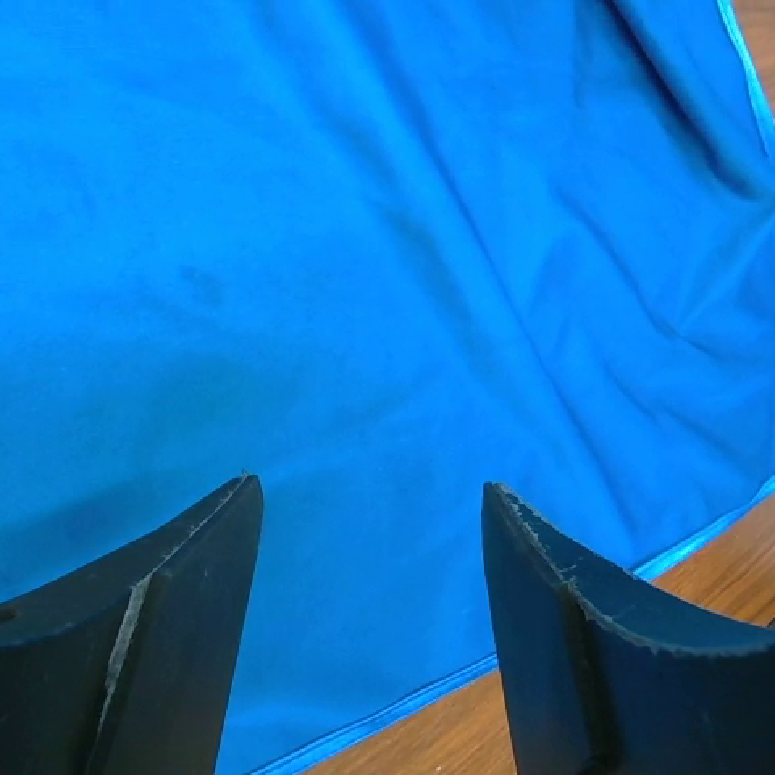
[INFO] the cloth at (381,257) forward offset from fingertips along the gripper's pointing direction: 11.5cm
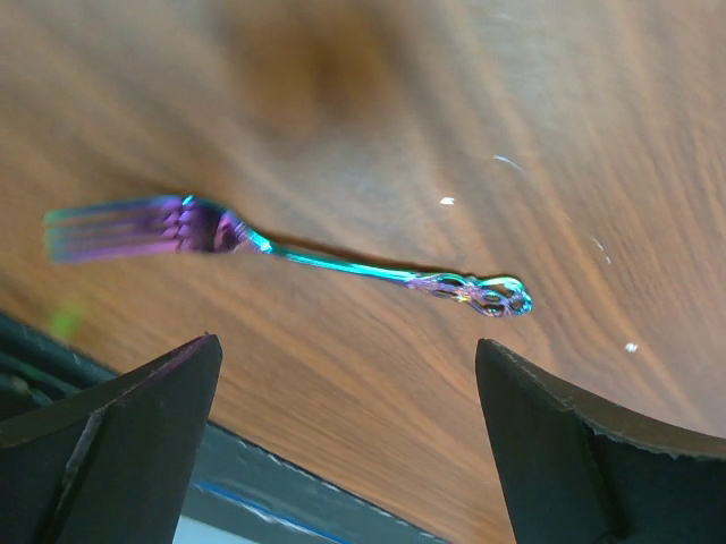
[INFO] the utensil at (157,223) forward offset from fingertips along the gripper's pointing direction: 5.2cm
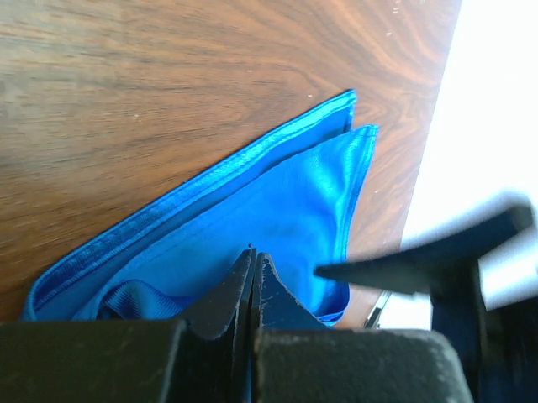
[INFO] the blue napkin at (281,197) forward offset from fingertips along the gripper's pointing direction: 3.5cm
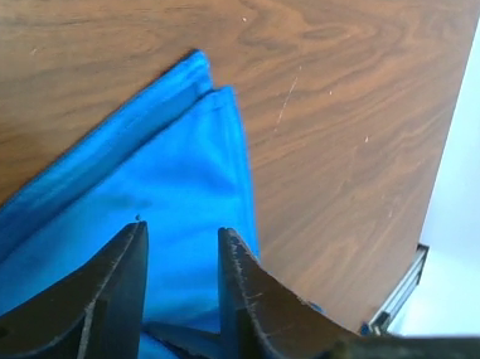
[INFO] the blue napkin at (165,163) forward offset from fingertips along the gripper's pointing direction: 4.8cm
